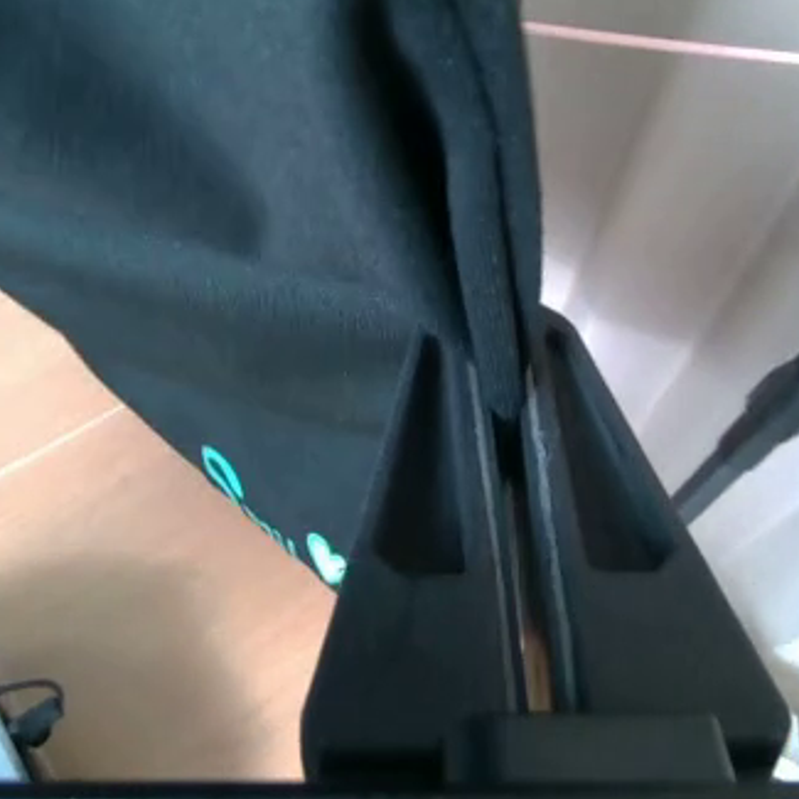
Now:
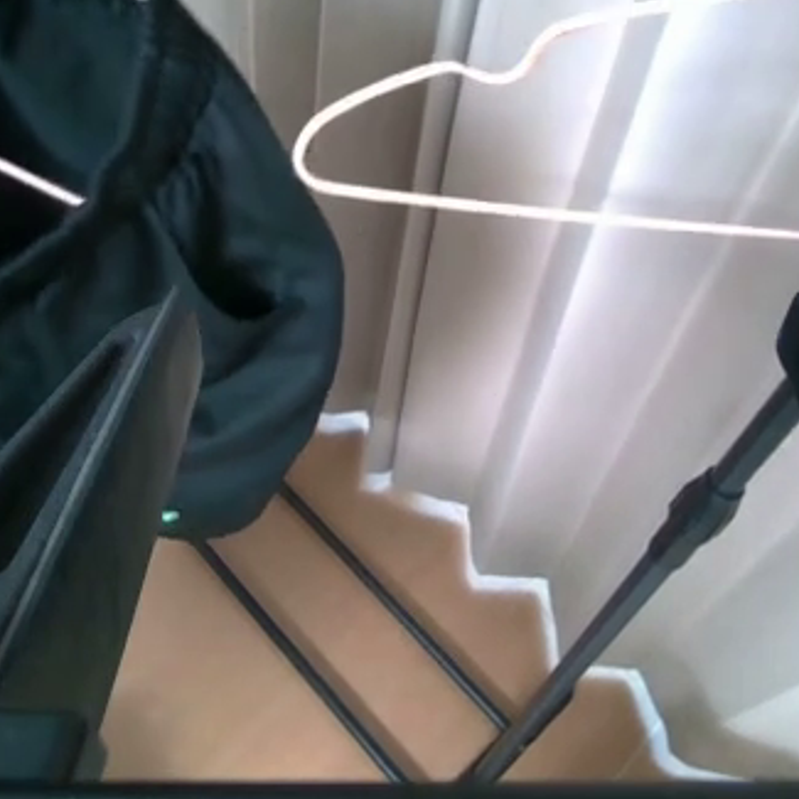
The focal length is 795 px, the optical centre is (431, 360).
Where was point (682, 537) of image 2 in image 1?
[759, 433]
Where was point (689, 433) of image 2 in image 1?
[771, 337]
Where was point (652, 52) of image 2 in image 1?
out of view
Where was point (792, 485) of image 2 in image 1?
out of view
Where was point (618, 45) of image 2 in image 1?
out of view
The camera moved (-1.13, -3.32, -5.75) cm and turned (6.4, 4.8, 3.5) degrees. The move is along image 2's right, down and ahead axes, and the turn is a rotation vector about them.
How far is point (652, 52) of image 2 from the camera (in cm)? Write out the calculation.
Same point in image 1: out of view, so can't triangulate
Depth ≈ 62.3 cm
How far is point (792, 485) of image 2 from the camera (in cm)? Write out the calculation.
Same point in image 1: out of view, so can't triangulate
Depth ≈ 80.7 cm
